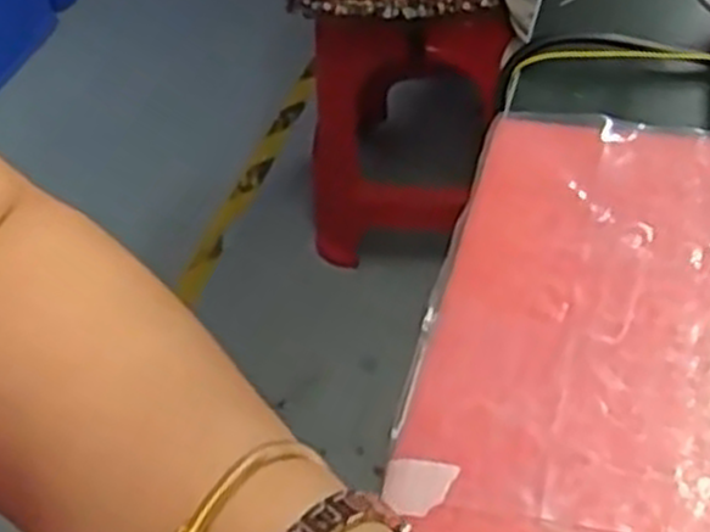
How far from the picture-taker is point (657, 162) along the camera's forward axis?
408mm

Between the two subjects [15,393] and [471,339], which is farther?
[471,339]

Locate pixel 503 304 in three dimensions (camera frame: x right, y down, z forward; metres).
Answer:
(0.057, 0.014, 0.369)

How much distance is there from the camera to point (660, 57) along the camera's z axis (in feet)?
1.52

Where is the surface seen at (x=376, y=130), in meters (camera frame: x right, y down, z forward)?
(0.039, -0.229, 1.637)

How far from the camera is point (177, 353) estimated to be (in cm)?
30.6

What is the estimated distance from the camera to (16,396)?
0.993 ft

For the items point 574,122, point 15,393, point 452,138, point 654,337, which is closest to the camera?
point 15,393

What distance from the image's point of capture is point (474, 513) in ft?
1.02

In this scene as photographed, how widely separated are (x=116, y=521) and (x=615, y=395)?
0.16 meters

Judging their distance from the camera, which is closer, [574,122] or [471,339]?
[471,339]

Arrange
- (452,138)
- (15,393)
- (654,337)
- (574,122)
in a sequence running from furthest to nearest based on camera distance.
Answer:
1. (452,138)
2. (574,122)
3. (654,337)
4. (15,393)

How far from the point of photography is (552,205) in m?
0.40

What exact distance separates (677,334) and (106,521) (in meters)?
0.20

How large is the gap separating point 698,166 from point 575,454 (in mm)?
154

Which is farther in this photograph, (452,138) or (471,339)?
(452,138)

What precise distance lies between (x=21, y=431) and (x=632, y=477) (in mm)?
183

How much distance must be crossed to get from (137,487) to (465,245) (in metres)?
0.16

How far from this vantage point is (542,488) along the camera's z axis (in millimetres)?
311

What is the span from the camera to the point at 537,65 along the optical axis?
48.6cm

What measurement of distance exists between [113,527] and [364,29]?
3.029 feet

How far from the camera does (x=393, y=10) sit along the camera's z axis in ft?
3.64

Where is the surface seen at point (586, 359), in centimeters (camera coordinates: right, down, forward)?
(8.2, 3.3, 34.3)
